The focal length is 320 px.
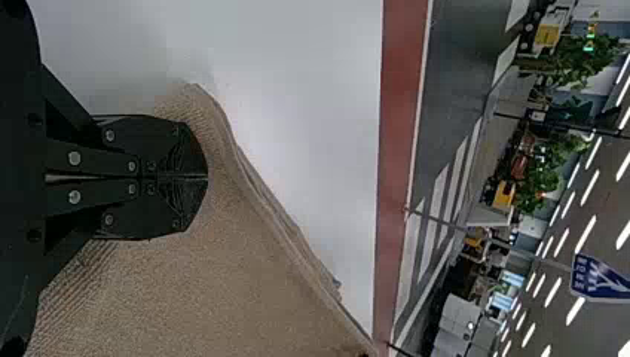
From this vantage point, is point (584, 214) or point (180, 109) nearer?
point (180, 109)

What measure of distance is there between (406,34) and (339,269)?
7.431ft

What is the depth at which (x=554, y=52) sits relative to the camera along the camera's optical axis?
712.1 centimetres

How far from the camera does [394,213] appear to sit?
3344 mm

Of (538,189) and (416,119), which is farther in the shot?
(538,189)

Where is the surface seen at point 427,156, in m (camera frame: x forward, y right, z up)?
(3.723, 1.296, 0.235)

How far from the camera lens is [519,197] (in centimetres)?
888.0

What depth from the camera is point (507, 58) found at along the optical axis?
6545mm

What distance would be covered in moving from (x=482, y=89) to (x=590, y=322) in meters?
4.17

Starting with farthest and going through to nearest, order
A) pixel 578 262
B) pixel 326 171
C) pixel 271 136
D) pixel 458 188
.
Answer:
1. pixel 458 188
2. pixel 578 262
3. pixel 326 171
4. pixel 271 136

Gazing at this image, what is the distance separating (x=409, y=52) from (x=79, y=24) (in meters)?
2.62

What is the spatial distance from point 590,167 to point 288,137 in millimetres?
11003

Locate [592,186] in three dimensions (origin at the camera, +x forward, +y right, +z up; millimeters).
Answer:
(7797, 6780, -232)

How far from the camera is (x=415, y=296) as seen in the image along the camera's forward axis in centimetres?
562.3

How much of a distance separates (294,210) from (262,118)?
0.12 metres

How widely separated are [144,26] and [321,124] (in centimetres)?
19.5

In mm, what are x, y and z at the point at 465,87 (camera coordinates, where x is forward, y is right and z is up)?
(4306, 2026, 1213)

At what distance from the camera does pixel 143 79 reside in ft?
0.62

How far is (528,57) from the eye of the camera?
23.530 ft

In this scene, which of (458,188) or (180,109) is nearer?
(180,109)

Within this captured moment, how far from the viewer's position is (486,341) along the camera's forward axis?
27.808 feet

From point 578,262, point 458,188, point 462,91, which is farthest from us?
point 458,188

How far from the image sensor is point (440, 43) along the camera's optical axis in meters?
3.01
